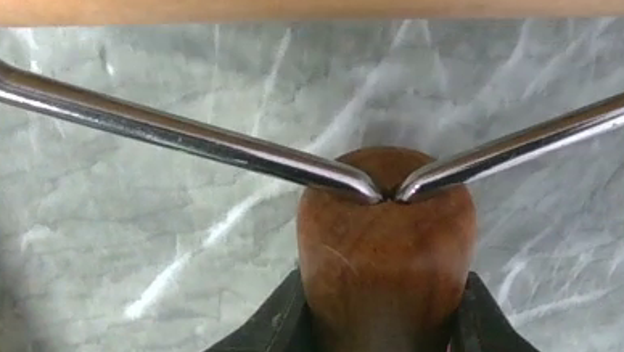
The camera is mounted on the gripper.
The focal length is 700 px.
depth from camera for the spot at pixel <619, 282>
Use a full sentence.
From the lens, the spot at pixel <619, 282> is about 15.6 cm away.
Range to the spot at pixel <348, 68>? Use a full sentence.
Along the camera's viewing axis, the spot at pixel <348, 68> is 11.7 cm out.
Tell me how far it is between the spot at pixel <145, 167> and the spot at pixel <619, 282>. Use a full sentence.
The segment joining the spot at pixel <145, 167> and the spot at pixel <619, 282> has a length of 10.8 cm.
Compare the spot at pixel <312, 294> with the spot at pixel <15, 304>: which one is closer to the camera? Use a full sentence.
Between the spot at pixel <312, 294> and the spot at pixel <15, 304>, the lens is nearest to the spot at pixel <312, 294>.
